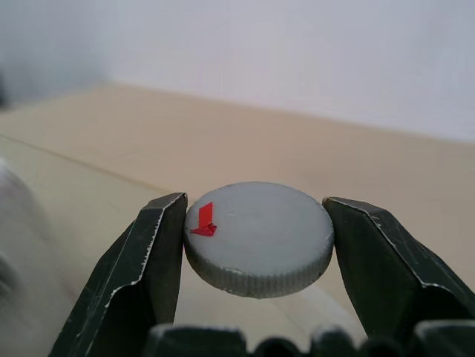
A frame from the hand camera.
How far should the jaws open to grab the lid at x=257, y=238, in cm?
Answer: 4.3
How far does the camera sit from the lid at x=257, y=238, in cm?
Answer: 8.5
